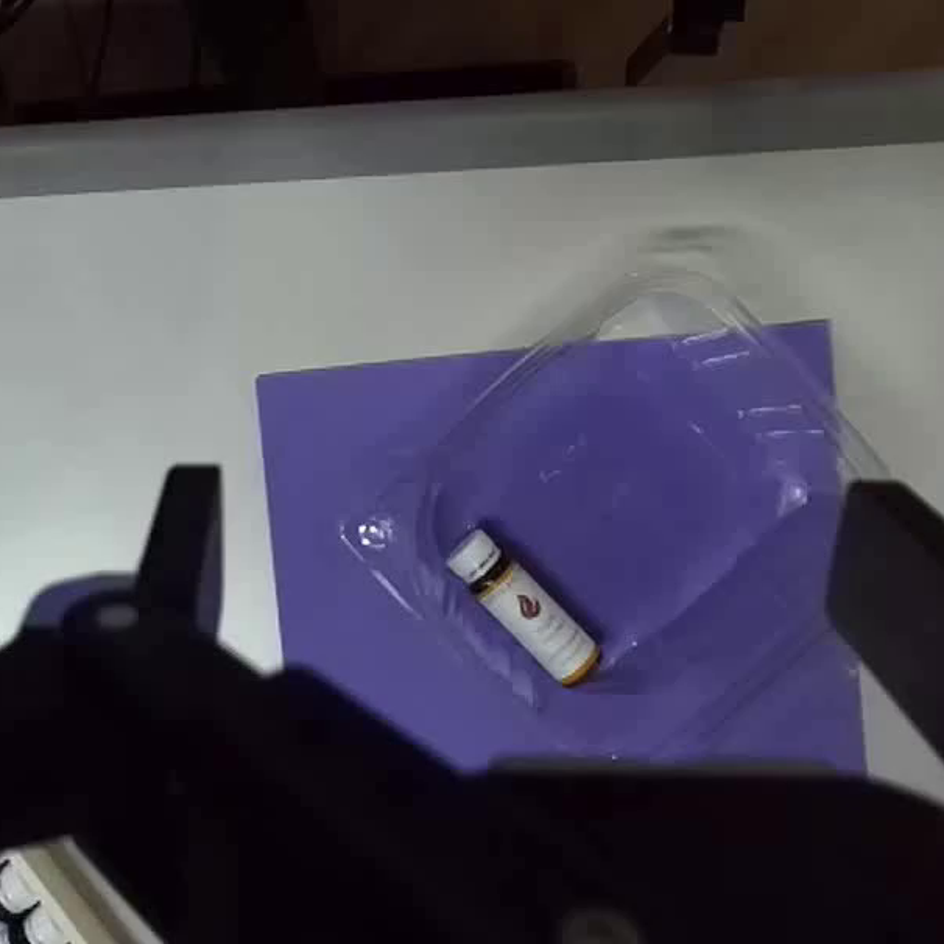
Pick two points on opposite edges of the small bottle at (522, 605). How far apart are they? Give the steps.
True size: about 8.1 cm
Edges: (460, 542), (589, 675)
Size in pixels = sqrt((589 - 460)^2 + (675 - 542)^2) = 185 px
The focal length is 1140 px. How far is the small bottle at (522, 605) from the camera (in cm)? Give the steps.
Distance from the camera = focal length * true size / size in pixels = 1140 * 8.1 / 185 = 49.9 cm
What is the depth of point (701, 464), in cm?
52.0
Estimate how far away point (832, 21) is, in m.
1.27
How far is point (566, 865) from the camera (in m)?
0.07
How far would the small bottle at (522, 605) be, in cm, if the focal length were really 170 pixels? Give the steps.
Distance from the camera = focal length * true size / size in pixels = 170 * 8.1 / 185 = 7.4 cm
